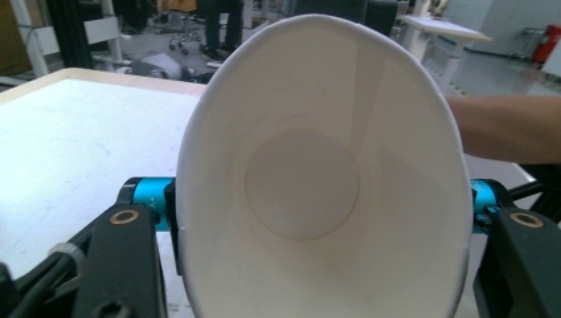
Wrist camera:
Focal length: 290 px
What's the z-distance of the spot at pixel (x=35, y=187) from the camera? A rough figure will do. Roughly 28 centimeters
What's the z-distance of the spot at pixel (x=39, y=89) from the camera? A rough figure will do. Roughly 46 centimeters
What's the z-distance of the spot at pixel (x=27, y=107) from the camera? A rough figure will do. Roughly 41 centimeters
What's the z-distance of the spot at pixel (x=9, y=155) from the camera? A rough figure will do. Roughly 31 centimeters
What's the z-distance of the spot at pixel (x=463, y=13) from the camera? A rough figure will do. Roughly 472 centimeters
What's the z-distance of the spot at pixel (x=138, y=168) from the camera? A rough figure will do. Roughly 32 centimeters
